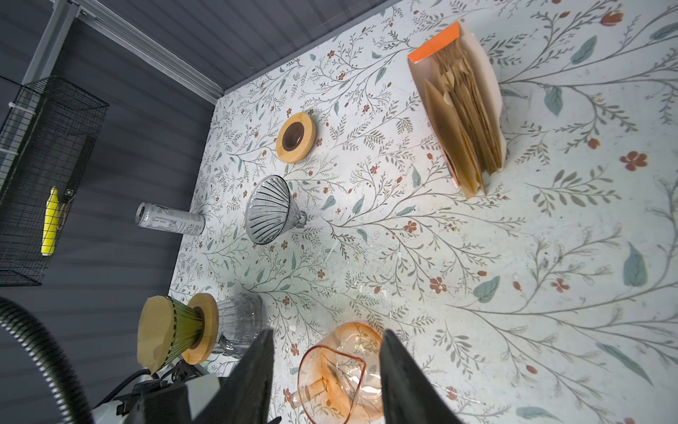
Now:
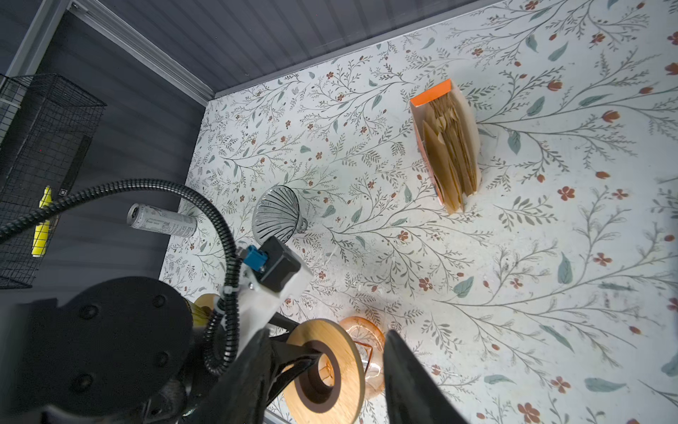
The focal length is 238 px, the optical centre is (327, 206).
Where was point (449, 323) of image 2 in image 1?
[468, 335]
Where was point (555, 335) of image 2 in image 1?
[621, 358]
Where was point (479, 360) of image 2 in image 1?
[508, 386]
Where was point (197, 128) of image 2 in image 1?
[207, 127]
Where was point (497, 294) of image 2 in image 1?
[532, 299]
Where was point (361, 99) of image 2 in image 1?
[364, 75]
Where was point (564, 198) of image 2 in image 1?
[630, 168]
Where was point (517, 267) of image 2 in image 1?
[561, 263]
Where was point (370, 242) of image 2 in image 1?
[373, 235]
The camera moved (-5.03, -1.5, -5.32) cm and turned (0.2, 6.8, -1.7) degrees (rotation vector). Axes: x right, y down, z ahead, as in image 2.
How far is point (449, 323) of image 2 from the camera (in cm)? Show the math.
In image 1: (468, 335)
Lens distortion: small, but non-square pixels can throw off triangulation
Depth ≈ 32.9 cm
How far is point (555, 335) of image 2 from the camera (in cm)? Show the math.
In image 1: (621, 358)
Lens distortion: small, but non-square pixels can throw off triangulation
Depth ≈ 27.6 cm
